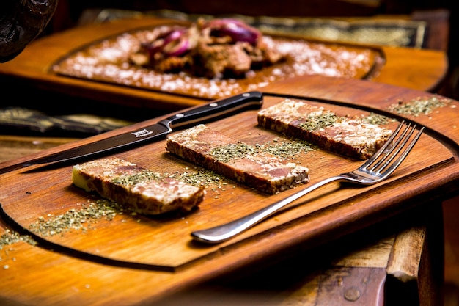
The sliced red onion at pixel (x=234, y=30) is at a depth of 108 cm.
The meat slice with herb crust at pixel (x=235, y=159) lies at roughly 68 cm from the camera.
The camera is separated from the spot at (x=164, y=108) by 95 cm.
